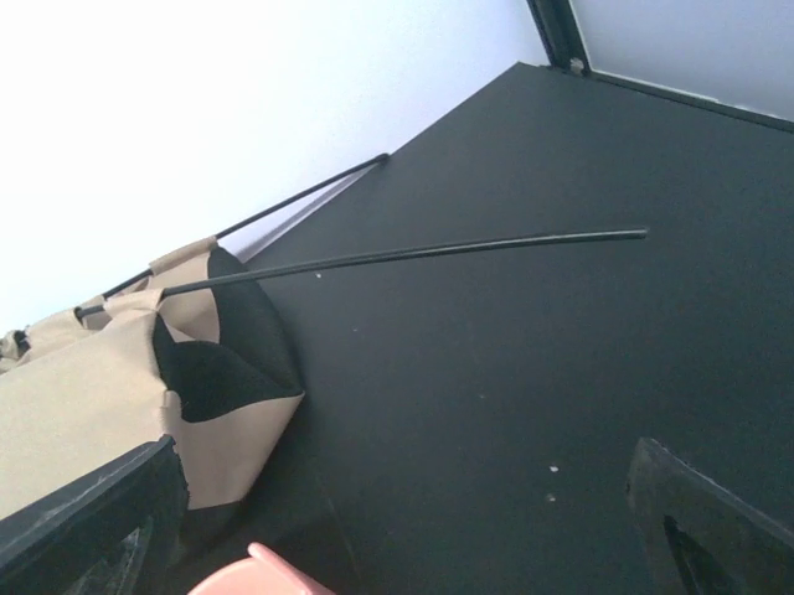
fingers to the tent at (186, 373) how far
9.6 in.
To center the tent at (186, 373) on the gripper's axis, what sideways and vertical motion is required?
Left by 5.3 in and down by 4.0 in.
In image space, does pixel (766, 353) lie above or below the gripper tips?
Above.
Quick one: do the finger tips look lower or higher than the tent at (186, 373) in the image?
Lower.
